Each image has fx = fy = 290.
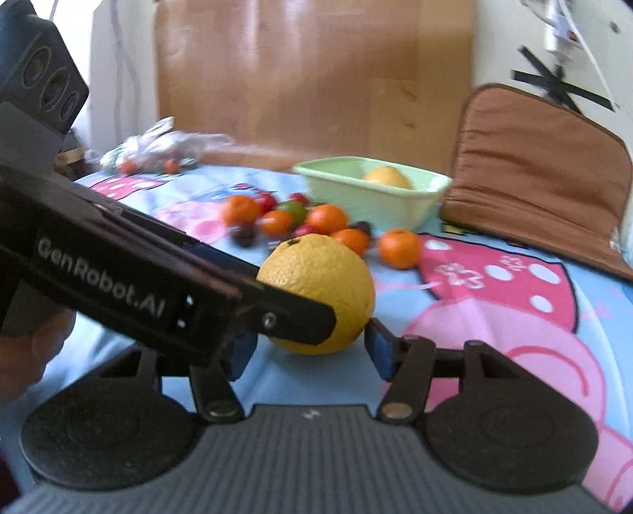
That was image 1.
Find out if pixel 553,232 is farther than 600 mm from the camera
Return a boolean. False
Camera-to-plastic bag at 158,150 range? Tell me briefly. 525 mm, roughly.
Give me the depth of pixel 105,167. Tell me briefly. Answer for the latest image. It's about 537 mm away.
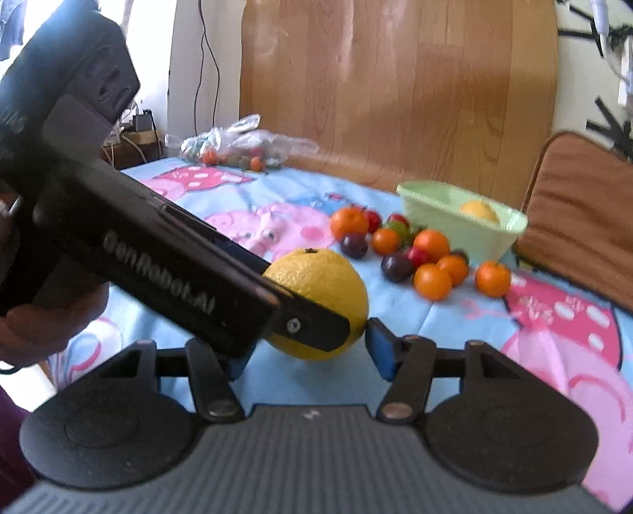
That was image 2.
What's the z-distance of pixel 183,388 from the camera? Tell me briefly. Roughly 140 mm.
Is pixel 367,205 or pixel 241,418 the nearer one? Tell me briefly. Pixel 241,418 is nearer the lens.
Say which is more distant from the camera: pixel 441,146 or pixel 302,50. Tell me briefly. That's pixel 302,50.
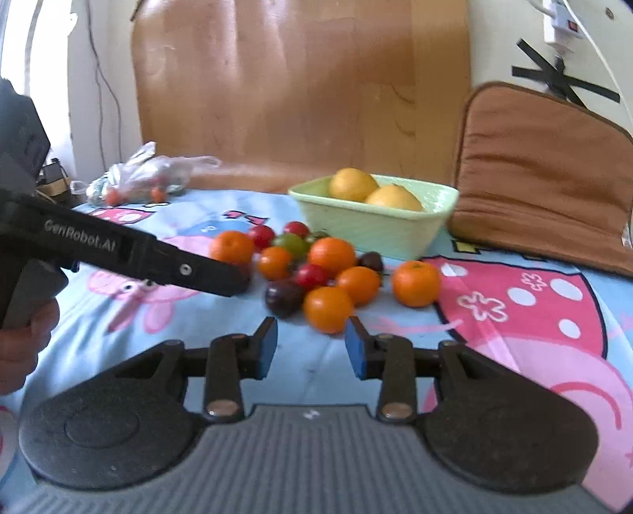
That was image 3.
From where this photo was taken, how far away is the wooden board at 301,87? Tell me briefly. It's about 451 mm away.
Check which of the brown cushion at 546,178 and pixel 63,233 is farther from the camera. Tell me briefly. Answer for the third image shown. the brown cushion at 546,178
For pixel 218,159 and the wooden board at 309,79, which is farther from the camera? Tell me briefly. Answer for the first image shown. Pixel 218,159 is deeper.
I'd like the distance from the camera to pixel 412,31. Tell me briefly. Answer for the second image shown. Its depth is about 413 mm.
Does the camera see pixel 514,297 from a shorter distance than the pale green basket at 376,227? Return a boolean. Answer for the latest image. True
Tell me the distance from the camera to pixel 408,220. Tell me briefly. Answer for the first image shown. Depth: 296 mm.
